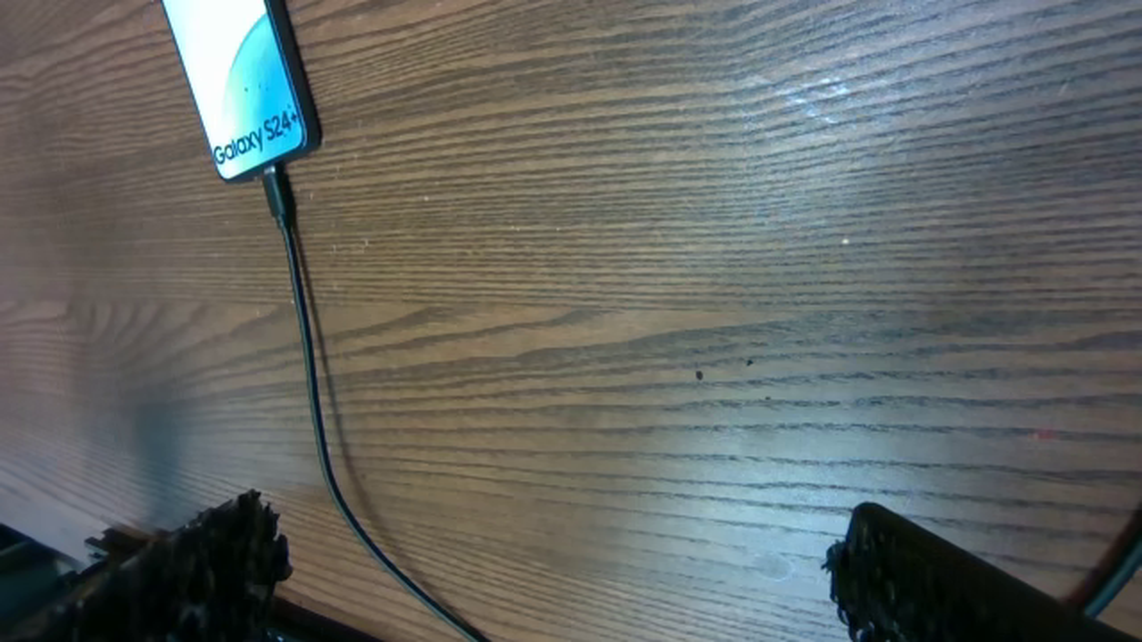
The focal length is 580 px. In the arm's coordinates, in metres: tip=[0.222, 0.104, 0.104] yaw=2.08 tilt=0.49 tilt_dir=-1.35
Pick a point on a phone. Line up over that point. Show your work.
Phone: at (236, 45)
Spot straight below the gripper: (727, 334)
Error right in the picture ≈ -0.224 m
Error up in the picture ≈ 0.103 m
Picture right, in the arm's axes = (cos(yaw), sin(yaw)) = (cos(2.08), sin(2.08)) = (-0.487, 0.873)
Picture up, in the arm's axes = (-sin(yaw), cos(yaw)) = (-0.873, -0.487)
Move = error right · picture right + error up · picture up = -0.224 · (-0.487, 0.873) + 0.103 · (-0.873, -0.487) = (0.019, -0.246) m
Target = tip + move = (0.222, 0.104) + (0.019, -0.246) = (0.241, -0.142) m
Length of the move = √(0.019² + (-0.246)²) = 0.247 m
Lined up to begin with (within 0.02 m)? 0.247 ≥ 0.02, so no
